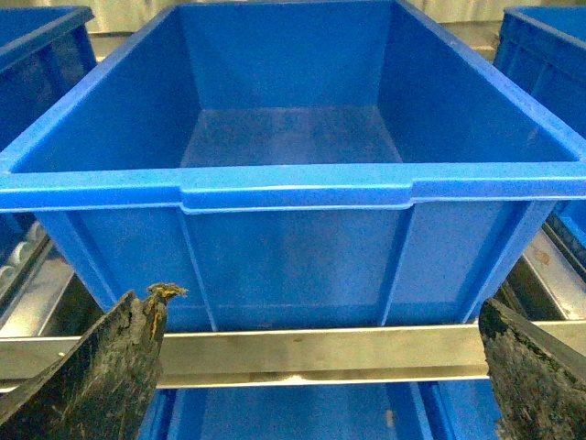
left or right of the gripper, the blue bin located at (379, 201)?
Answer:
Pretty sure it's right.
